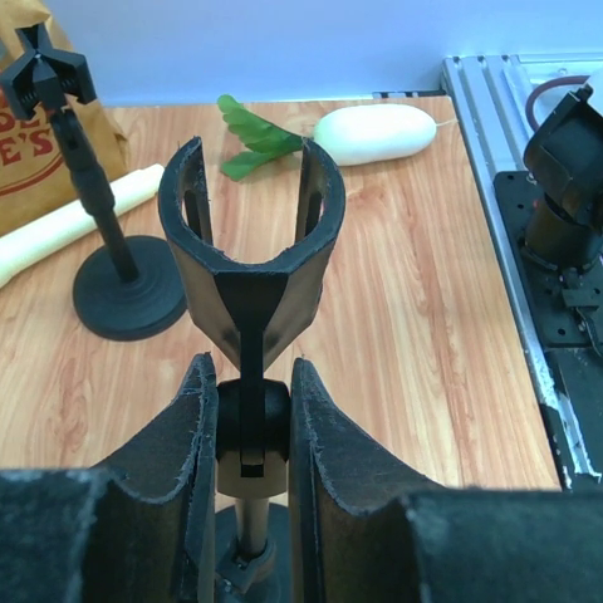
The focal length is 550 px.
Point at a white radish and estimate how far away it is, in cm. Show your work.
Location: (366, 132)
Edge pixels: (371, 105), (378, 159)
Span in pixels = sqrt((378 - 371)^2 + (159 - 105)^2) = 54 px
Physical span: about 5.6 cm
Distance from the camera = focal length * physical span / span in pixels = 550 * 5.6 / 54 = 57.0 cm
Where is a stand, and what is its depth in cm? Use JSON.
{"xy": [130, 302], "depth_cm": 47.4}
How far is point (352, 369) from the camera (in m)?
0.44
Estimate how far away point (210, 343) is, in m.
0.46
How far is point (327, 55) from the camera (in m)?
0.67
